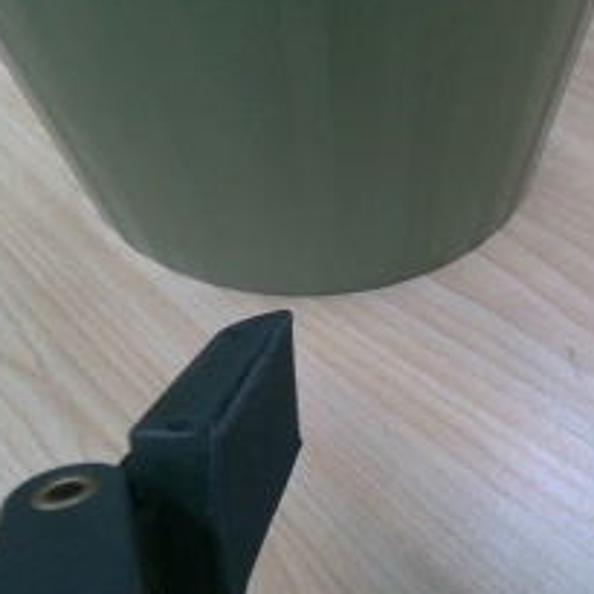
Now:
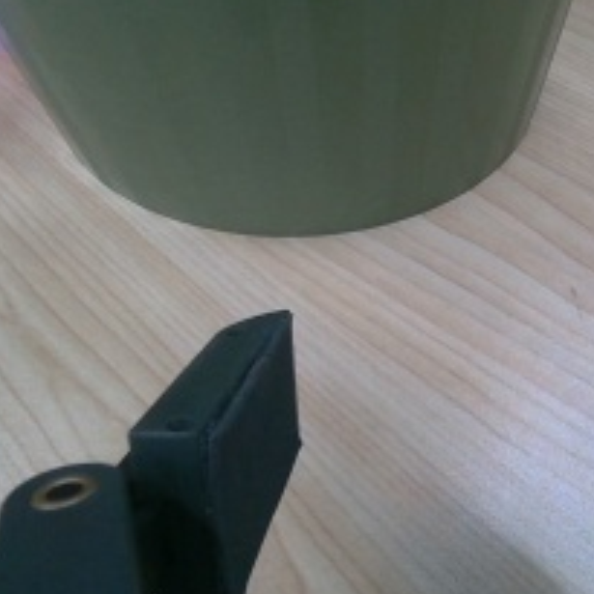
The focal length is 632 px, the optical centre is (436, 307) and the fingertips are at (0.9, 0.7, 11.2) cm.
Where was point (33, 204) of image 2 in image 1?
[61, 263]
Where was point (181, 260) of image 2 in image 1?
[201, 319]
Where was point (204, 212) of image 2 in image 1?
[221, 268]
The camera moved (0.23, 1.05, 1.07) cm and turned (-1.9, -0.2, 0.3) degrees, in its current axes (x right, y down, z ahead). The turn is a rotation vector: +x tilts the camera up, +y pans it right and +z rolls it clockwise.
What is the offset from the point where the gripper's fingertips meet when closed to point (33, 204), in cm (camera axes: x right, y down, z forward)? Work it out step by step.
Match in image 1: (61, 263)
Lens distortion: small
Corrected for the turn = (61, 263) rotated by (1.9, 0.2, -0.3) degrees = (63, 244)
Shift in y = 244 - 204 = 40 px
Pixels from centre = 244 - 307 = -63 px
Depth = (focal length * move down - pixels from centre * move ahead) / shift = (632 * 1.05 - (-63) * 1.07) / 40 = (663.6 - (-67.41)) / 40 = 731.01 / 40 = 18.3 cm
Right of the camera = (x - centre x) * depth / focal length = (33 - 436) * 18.3 / 632 = -11.7 cm
Down from the camera = (y - centre y) * depth / focal length = (204 - 307) * 18.3 / 632 = -3.0 cm
From the fingertips = (right, down, depth) - fingertips = (-11.7, -3.0, 18.3) - (0.9, 0.7, 11.2) = (-12.6, -3.7, 7.1) cm
Would the fingertips close on that exact spot? no
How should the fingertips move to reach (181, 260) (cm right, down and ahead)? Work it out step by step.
Match in image 1: (201, 319)
Lens distortion: small
Corrected for the turn = (201, 319) rotated by (1.9, 0.2, -0.3) degrees = (204, 299)
Shift in y = 299 - 260 = 39 px
Pixels from centre = 299 - 307 = -8 px
Depth = (focal length * move down - pixels from centre * move ahead) / shift = (632 * 1.05 - (-8) * 1.07) / 39 = (663.6 - (-8.56)) / 39 = 672.16 / 39 = 17.2 cm
Right of the camera = (x - centre x) * depth / focal length = (181 - 436) * 17.2 / 632 = -6.9 cm
Down from the camera = (y - centre y) * depth / focal length = (260 - 307) * 17.2 / 632 = -1.3 cm
From the fingertips = (right, down, depth) - fingertips = (-6.9, -1.3, 17.2) - (0.9, 0.7, 11.2) = (-7.8, -2.0, 6.0) cm
Would the fingertips close on that exact spot? no
